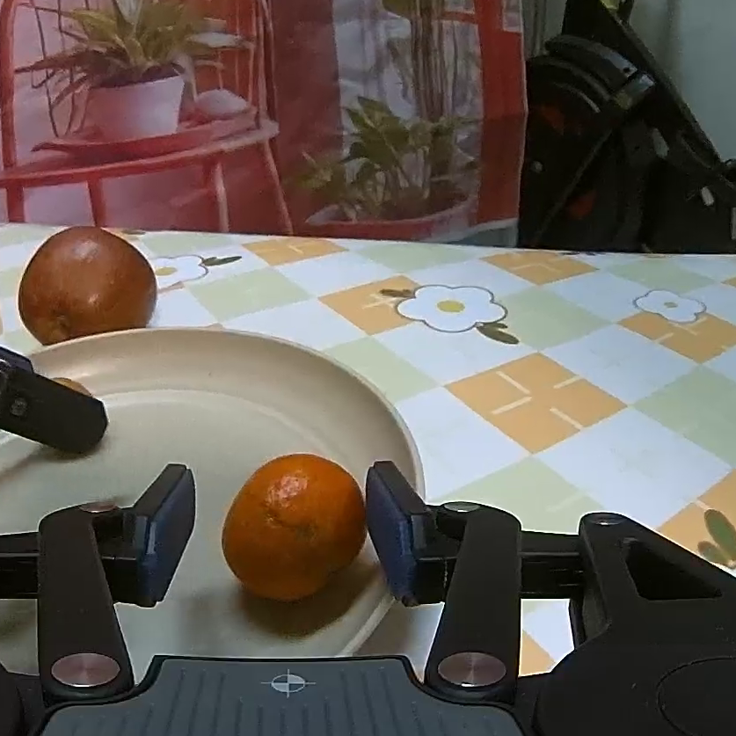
the mandarin seen at (293, 528) width:
3.5 centimeters.
closer to camera (the mandarin seen at (293, 528) vs the beige plate):
The mandarin.
